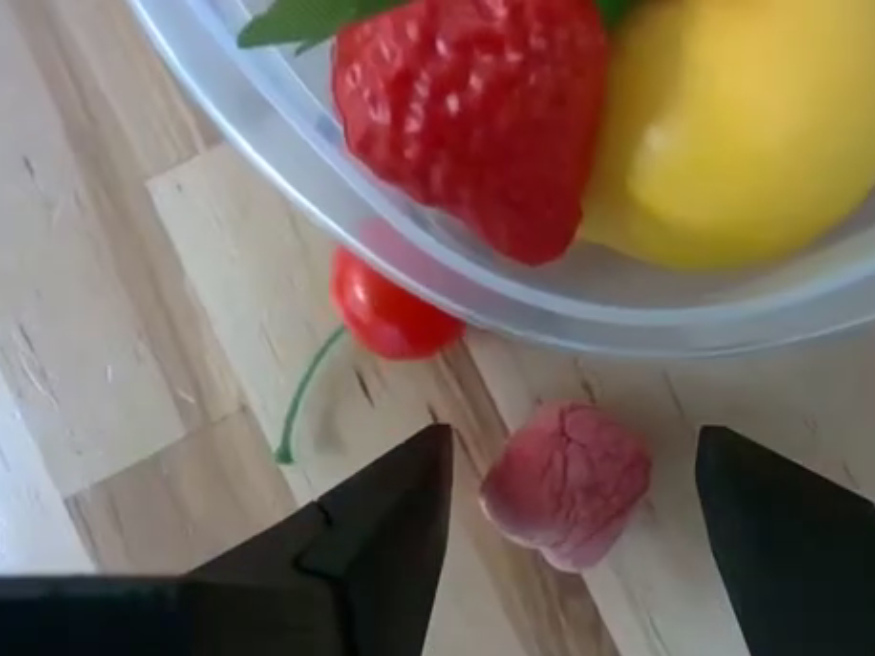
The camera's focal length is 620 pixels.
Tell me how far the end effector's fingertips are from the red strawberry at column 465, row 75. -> About 6.8 centimetres
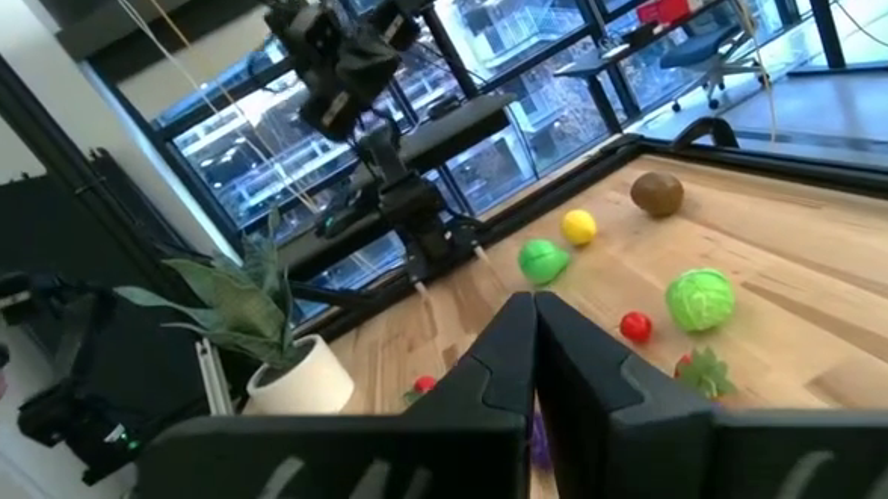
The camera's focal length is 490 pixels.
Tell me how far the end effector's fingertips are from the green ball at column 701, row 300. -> About 29.2 centimetres
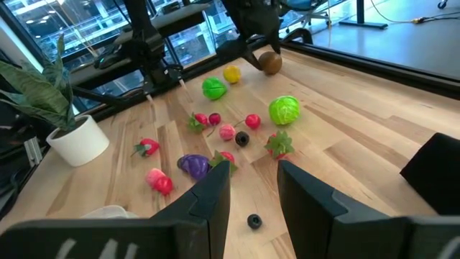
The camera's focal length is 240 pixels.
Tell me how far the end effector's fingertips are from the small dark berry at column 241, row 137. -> About 25.9 centimetres
